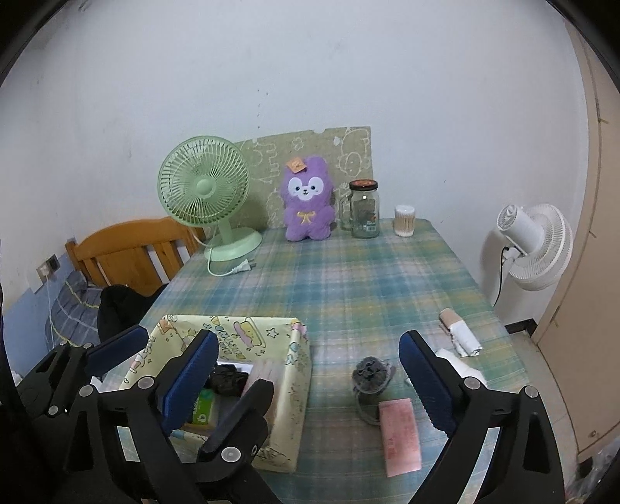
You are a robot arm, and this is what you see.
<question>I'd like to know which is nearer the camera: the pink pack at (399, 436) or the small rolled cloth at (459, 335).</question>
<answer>Going with the pink pack.</answer>
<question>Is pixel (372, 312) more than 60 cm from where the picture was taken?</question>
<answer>no</answer>
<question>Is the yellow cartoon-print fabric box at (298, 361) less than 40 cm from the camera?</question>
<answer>yes</answer>
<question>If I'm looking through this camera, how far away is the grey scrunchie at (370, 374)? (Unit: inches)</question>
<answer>Approximately 9.0 in.</answer>
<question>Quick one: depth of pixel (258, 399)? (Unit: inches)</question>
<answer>Roughly 3.6 in.</answer>
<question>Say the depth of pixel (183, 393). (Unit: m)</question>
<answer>0.072 m, roughly.</answer>
